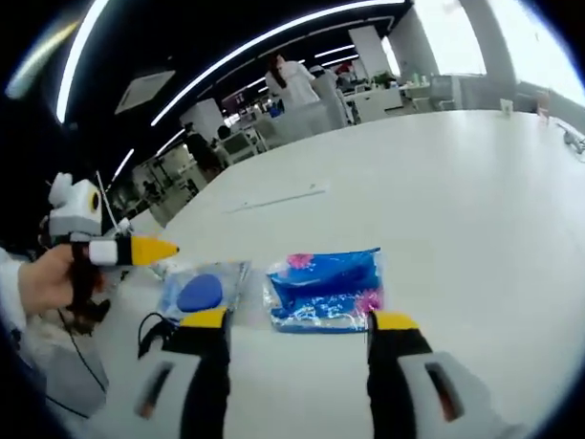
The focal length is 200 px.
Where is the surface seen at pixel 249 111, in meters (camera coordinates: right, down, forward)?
(-0.829, -2.044, 3.338)

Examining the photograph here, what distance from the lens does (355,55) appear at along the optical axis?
3763mm

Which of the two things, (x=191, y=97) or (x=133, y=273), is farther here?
(x=191, y=97)

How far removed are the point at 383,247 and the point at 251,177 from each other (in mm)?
616

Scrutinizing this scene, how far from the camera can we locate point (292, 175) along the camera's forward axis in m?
0.592

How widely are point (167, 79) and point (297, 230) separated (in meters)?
3.864

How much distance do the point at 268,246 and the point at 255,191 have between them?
0.979 feet

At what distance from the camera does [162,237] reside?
0.682 metres

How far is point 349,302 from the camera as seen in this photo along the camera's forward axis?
0.642ft

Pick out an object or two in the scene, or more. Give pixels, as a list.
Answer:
- clear blue-printed bag [202,289]

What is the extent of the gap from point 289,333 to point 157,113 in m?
5.677

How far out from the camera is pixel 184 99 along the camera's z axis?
4.347 m

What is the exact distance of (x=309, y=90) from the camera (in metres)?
1.671

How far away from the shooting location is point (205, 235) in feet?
1.648

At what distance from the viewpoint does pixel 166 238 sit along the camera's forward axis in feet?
2.132

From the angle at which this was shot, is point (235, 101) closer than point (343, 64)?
Yes

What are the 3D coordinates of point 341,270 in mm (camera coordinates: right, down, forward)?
(51, 53, 199)
